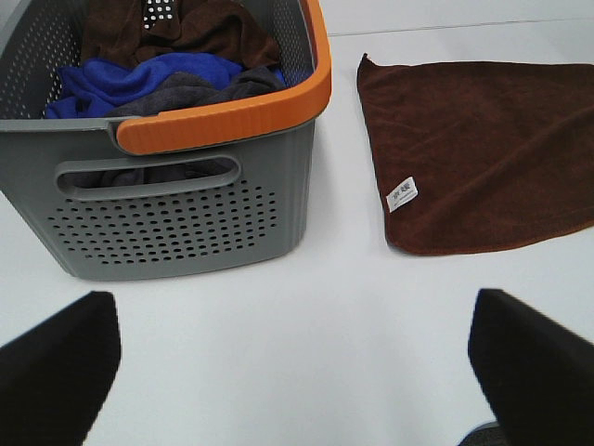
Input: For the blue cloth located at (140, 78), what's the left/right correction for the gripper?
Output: Left: 14.8 cm
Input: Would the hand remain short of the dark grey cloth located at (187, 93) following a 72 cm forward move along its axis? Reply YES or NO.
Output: NO
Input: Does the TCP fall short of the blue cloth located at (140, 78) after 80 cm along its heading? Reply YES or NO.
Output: NO
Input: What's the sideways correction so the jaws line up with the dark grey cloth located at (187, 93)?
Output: Left: 10.3 cm
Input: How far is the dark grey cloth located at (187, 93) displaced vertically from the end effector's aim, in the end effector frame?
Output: Up: 1.1 cm
